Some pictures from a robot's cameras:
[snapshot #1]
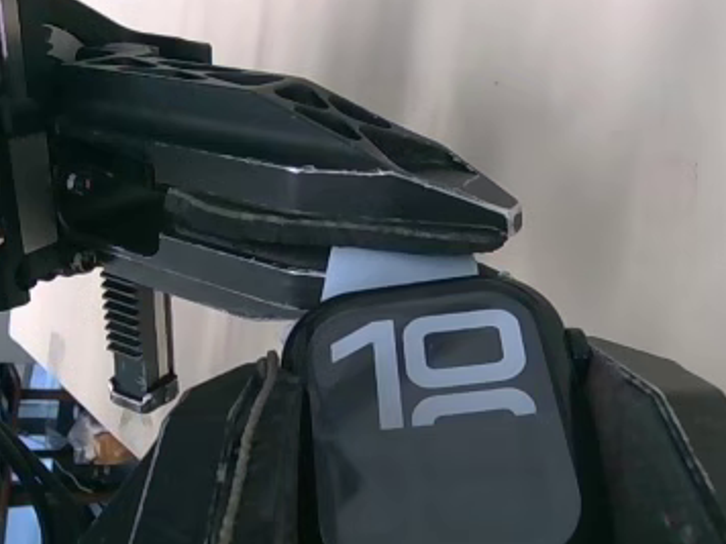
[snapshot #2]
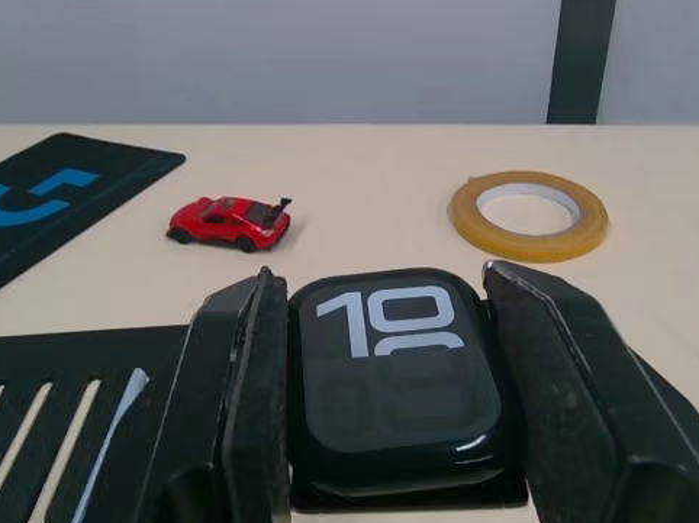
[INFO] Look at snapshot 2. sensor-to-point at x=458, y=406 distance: 0.080 m.
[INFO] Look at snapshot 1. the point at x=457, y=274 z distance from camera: 0.104 m.
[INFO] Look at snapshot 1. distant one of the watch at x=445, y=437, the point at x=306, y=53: The point at x=306, y=53.
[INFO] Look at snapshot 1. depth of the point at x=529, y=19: 0.173 m.
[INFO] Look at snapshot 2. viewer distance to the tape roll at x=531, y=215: 0.462 m.
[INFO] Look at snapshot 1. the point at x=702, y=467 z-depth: 0.067 m.
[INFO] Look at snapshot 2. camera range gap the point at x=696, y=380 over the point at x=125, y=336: 0.203 m.
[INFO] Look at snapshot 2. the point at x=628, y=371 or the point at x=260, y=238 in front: The point at x=628, y=371.
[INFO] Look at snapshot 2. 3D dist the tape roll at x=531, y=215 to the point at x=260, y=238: 0.214 m.
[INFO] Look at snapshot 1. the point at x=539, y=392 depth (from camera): 0.090 m.
